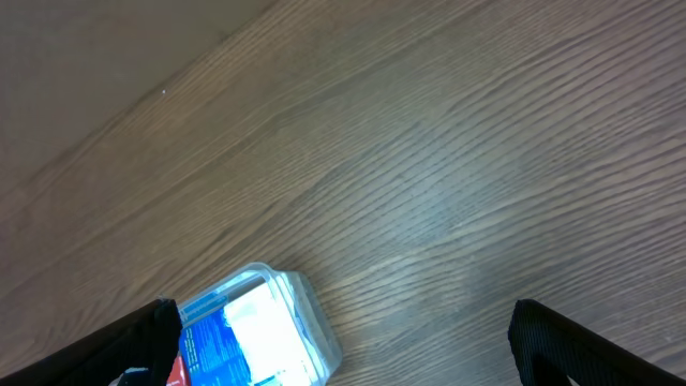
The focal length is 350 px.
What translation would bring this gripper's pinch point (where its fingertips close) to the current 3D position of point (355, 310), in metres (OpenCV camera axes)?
(0.017, 0.094, 0.282)

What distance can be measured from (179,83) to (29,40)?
167 millimetres

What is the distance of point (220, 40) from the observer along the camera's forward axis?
49.5cm

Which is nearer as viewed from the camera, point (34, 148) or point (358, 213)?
point (358, 213)

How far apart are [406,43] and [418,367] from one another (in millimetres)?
356

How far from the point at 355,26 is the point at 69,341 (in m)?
0.593

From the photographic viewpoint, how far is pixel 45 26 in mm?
381

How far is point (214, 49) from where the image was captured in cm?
49.9

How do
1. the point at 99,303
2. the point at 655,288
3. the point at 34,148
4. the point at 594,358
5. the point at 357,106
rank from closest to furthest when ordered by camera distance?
the point at 594,358
the point at 655,288
the point at 357,106
the point at 99,303
the point at 34,148

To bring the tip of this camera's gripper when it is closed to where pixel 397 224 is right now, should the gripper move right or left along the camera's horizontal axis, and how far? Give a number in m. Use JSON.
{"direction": "right", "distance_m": 0.062}

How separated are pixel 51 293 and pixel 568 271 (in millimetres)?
686

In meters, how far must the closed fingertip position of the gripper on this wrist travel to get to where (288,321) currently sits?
0.277

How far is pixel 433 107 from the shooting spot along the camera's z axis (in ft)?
1.264

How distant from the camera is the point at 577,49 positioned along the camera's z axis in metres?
0.349

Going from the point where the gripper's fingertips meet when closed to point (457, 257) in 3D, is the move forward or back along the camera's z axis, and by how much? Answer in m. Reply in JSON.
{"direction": "forward", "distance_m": 0.258}

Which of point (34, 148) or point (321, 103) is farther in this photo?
point (34, 148)

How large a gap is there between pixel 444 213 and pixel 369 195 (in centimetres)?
8.3

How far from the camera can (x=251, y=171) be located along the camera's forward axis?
1.468 feet

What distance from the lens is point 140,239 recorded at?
0.486 metres

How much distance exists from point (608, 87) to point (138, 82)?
58.2cm

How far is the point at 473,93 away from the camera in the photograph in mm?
374

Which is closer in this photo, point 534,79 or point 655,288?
point 655,288

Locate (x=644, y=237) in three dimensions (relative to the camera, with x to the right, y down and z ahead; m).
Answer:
(0.271, 0.041, 0.307)

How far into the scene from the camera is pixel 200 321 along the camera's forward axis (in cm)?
39.5

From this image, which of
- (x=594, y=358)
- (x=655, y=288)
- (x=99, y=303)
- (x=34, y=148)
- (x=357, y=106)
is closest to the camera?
(x=594, y=358)

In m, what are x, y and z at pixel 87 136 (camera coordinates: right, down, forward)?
(-0.405, -0.088, 0.553)

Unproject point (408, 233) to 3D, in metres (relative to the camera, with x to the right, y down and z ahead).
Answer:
(0.074, 0.044, 0.372)
